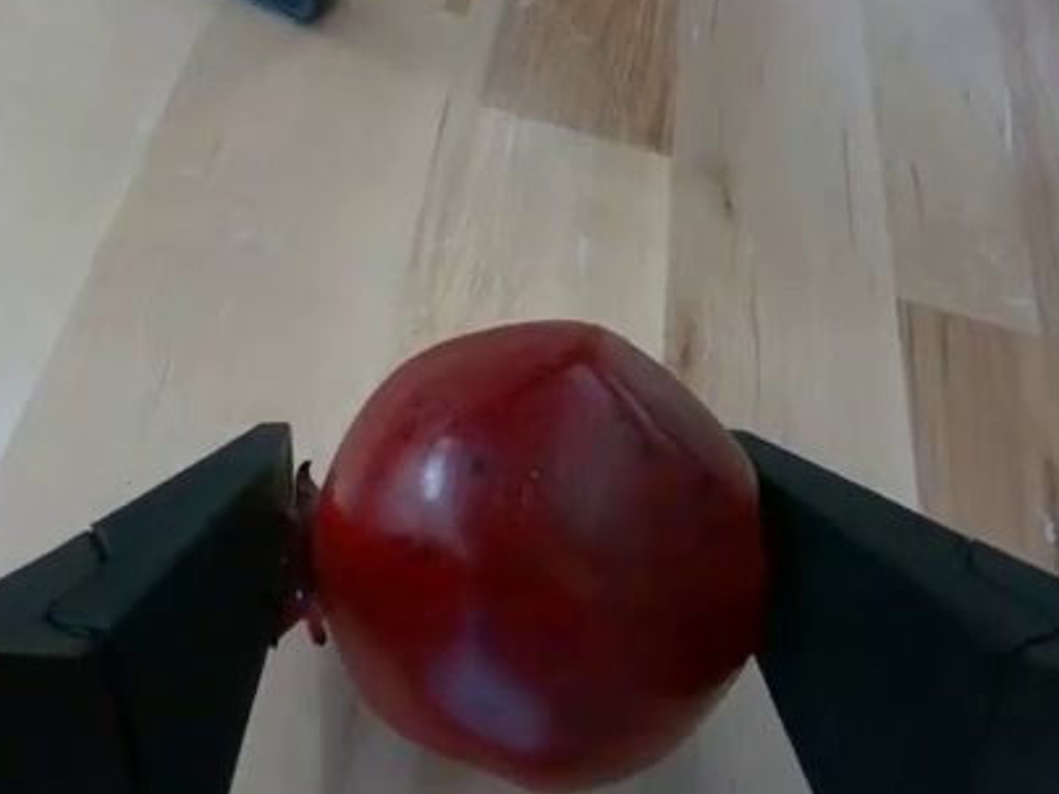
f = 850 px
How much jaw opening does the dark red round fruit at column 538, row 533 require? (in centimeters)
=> About 4.3 centimeters, judging by the image.
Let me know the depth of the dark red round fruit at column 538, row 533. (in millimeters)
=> About 73 millimeters from the camera.
